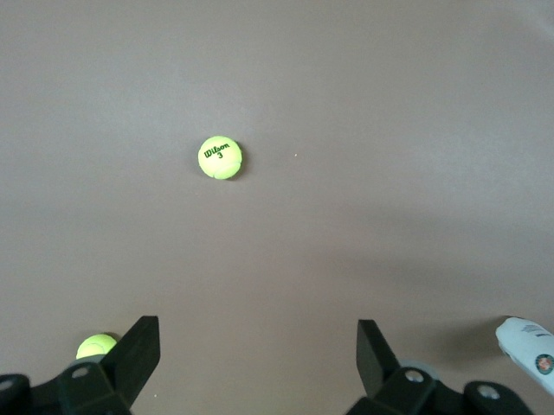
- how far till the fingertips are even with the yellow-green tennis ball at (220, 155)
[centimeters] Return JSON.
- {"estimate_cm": 36.2}
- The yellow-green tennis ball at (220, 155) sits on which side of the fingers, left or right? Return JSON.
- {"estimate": "left"}
